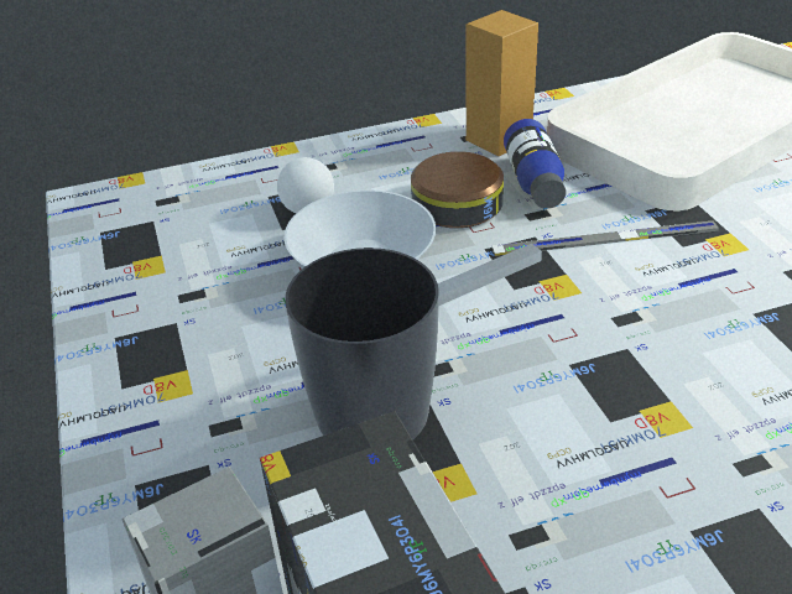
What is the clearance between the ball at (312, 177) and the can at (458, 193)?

2.8 inches.

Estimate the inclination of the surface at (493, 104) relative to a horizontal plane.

90 degrees.

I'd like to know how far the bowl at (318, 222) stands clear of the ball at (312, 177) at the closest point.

0.6 inches.

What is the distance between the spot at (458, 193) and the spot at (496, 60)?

5.9 inches.

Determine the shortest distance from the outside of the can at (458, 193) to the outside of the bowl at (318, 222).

0.7 inches.

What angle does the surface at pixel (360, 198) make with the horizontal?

51 degrees.

